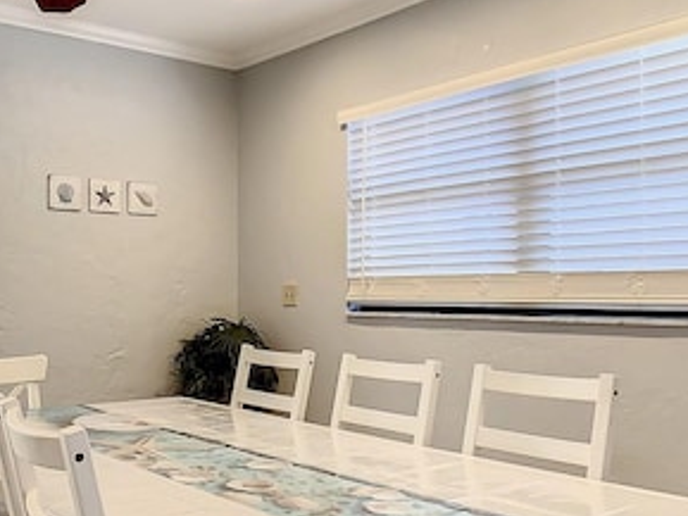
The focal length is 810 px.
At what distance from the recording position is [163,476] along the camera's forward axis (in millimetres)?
1808

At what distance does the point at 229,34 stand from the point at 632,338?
2.38 meters

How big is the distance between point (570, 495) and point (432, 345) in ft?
5.34

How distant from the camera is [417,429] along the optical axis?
7.61ft

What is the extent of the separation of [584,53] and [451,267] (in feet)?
2.99

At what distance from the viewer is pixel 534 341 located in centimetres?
294

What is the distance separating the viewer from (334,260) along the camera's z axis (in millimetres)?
3762

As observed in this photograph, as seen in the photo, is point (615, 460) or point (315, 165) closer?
point (615, 460)

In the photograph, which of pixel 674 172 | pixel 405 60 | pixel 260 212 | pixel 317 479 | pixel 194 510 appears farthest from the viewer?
pixel 260 212

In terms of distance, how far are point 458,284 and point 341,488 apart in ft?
5.31

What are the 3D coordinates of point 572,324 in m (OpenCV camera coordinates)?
(0.77, 0.24, 2.83)

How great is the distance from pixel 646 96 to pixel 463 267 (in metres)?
0.90

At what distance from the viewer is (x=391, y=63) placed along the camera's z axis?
3.55 meters

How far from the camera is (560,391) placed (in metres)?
2.05

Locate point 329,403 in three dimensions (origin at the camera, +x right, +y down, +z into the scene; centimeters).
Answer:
(-7, 68, 374)

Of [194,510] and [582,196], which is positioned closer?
[194,510]

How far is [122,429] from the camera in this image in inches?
94.6

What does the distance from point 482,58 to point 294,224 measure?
4.10 ft

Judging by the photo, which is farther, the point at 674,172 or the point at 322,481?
the point at 674,172

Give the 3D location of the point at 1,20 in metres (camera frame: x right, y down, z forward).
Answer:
(-1.52, -1.04, 3.57)

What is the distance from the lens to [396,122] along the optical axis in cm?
352

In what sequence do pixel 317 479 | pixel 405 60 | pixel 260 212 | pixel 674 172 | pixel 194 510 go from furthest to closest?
1. pixel 260 212
2. pixel 405 60
3. pixel 674 172
4. pixel 317 479
5. pixel 194 510

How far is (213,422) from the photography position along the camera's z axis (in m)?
2.56
